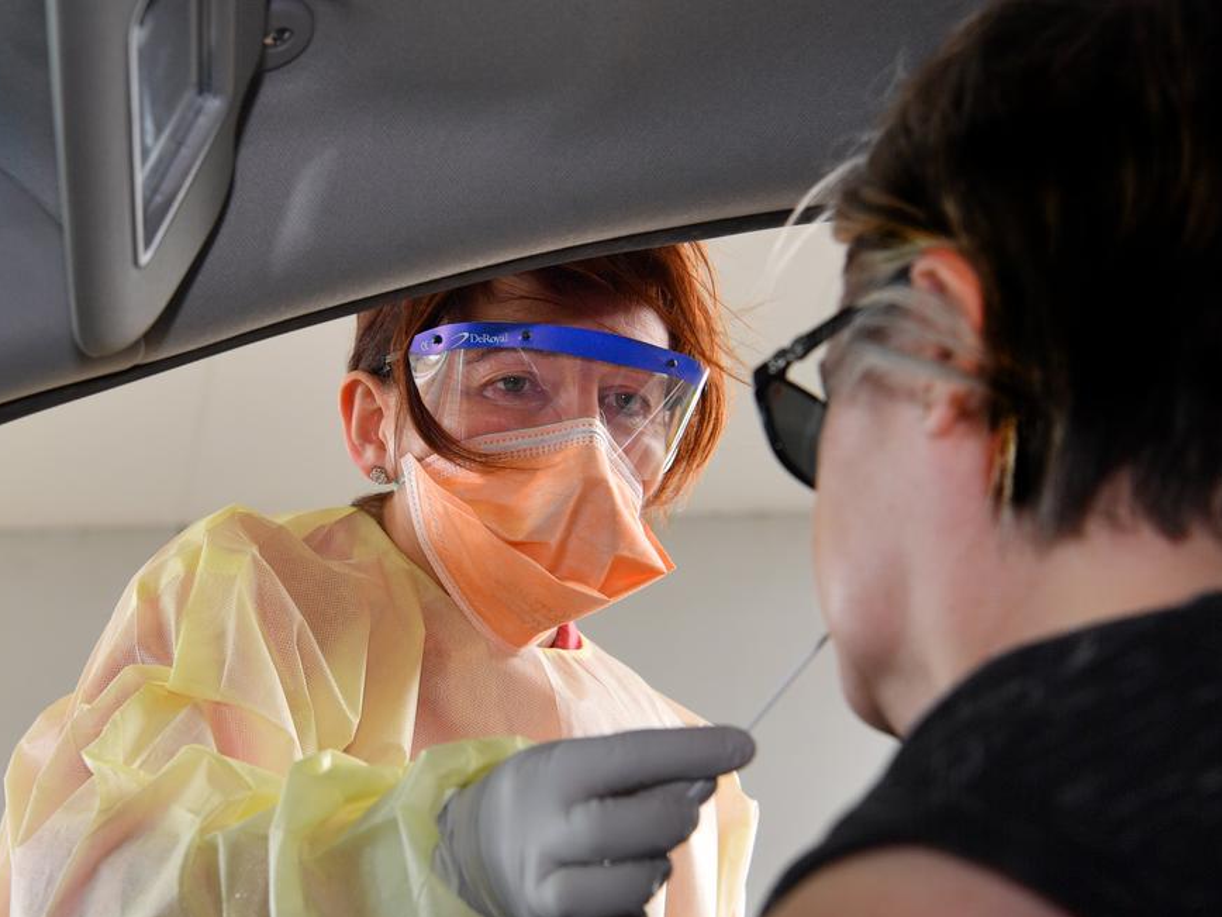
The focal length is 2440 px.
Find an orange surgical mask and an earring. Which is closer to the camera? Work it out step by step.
Orange surgical mask: pixel (534, 530), depth ≈ 128.9 cm
Earring: pixel (1005, 466), depth ≈ 77.2 cm
Depths: 77.2 < 128.9
Answer: earring
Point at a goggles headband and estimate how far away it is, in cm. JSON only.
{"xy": [559, 344], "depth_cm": 128.5}
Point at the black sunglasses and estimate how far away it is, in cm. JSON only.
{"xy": [794, 402], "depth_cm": 91.1}
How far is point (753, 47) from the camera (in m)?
1.003
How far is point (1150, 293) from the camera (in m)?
0.761
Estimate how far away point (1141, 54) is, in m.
0.780
